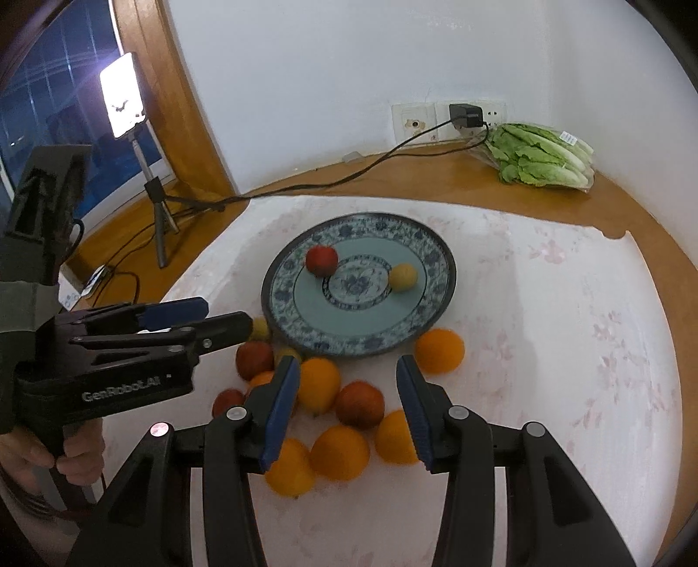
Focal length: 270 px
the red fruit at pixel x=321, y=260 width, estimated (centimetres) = 3.2
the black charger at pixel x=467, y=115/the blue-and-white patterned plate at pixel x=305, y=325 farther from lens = black charger
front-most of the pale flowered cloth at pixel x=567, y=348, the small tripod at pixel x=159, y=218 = pale flowered cloth
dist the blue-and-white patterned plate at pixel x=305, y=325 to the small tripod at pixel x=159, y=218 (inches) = 14.1
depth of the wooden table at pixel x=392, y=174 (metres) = 0.400
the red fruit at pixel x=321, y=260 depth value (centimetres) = 23.8
